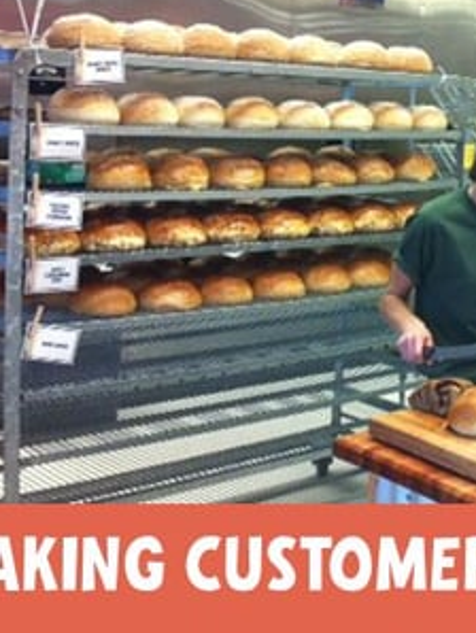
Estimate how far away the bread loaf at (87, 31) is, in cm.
318.6
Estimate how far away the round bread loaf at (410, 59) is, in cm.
403.1
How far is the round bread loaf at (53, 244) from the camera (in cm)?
316.4
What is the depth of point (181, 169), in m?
3.44
